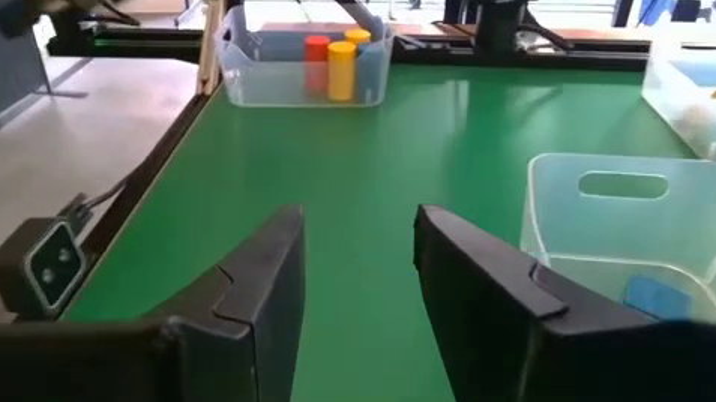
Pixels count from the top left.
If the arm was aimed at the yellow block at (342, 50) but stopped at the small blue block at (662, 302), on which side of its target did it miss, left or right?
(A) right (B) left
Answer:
(A)
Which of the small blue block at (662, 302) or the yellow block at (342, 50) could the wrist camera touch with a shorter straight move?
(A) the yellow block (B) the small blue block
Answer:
(B)
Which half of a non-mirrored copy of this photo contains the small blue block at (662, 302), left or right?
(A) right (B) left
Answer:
(A)
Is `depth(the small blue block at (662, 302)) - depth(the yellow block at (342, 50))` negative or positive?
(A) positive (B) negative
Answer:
(B)
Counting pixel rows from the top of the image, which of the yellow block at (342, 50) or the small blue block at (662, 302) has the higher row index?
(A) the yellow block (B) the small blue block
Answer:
(B)
